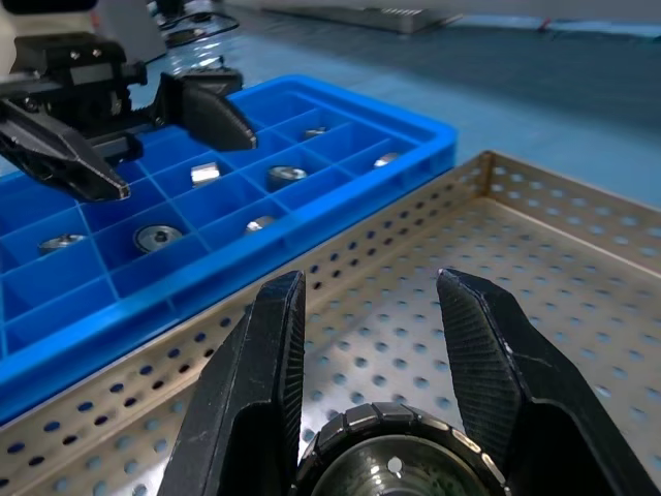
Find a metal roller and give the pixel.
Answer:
[387, 466]

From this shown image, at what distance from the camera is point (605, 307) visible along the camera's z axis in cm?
22.5

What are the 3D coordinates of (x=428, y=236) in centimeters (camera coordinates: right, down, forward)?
(7.0, -1.0, 28.8)

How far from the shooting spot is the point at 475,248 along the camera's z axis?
273 mm

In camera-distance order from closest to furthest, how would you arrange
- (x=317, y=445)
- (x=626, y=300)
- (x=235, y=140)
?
(x=317, y=445)
(x=235, y=140)
(x=626, y=300)

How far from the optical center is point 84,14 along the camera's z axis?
183 millimetres

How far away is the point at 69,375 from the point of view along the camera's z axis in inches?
7.19

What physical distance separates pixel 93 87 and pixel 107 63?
0.49 inches

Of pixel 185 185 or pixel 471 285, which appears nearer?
pixel 471 285

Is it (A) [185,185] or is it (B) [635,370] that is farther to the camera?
(A) [185,185]

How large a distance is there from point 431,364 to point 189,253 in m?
0.159

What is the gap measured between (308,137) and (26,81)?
9.24 inches

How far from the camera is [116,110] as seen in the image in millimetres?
197

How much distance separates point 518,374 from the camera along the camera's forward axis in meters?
0.063

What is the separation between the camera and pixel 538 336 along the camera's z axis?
7.0 centimetres

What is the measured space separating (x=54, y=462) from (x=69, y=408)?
0.099 ft

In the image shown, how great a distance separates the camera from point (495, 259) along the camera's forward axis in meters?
0.262

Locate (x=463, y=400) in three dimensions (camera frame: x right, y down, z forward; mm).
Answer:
(28, 31, 84)
